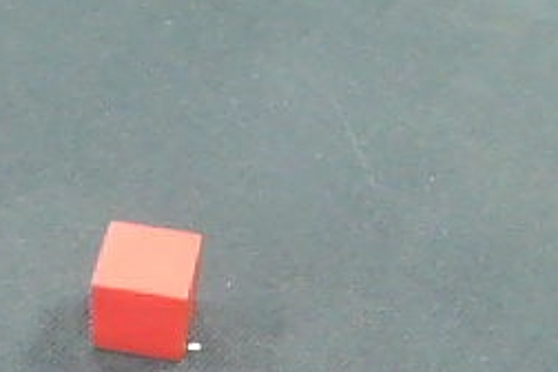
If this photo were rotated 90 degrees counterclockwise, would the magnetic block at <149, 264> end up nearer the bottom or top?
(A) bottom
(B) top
A

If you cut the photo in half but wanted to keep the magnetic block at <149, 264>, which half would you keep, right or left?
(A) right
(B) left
B

